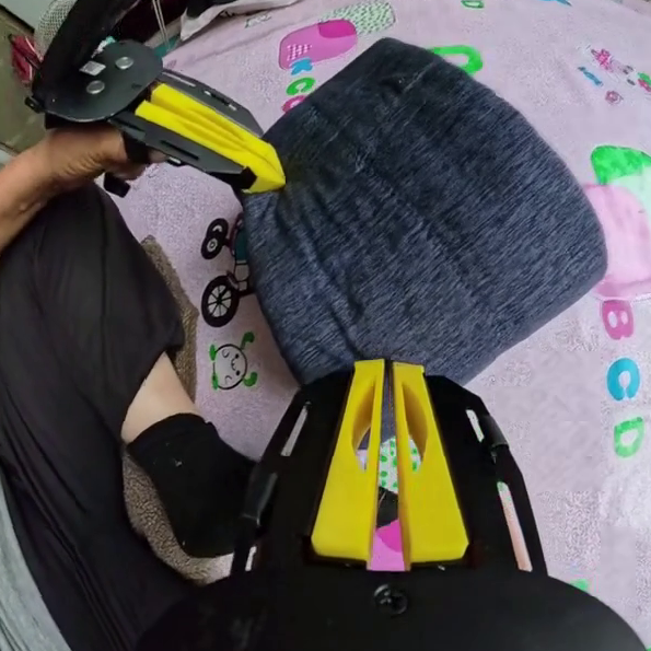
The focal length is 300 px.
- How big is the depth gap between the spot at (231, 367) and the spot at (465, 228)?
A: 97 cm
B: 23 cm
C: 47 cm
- B: 23 cm
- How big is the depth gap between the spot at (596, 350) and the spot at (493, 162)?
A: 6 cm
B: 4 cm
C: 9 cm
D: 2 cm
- C: 9 cm
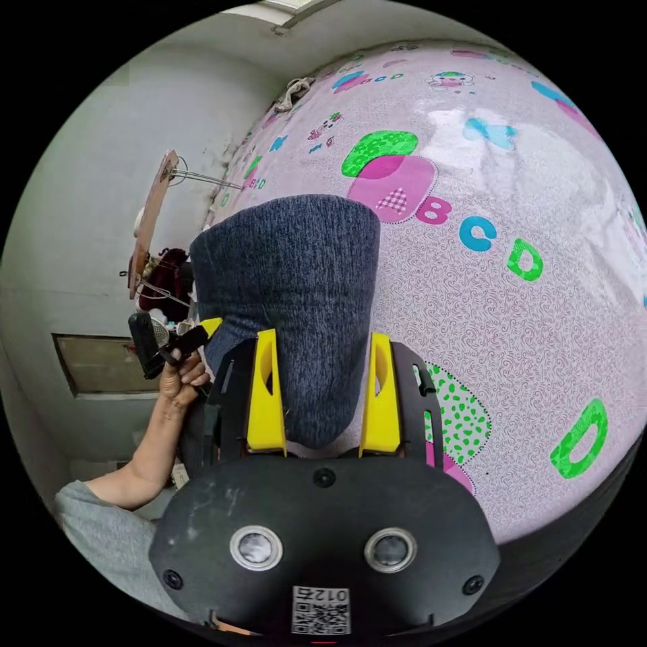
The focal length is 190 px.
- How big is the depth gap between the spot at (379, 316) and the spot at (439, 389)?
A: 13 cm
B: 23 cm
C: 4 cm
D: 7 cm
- D: 7 cm
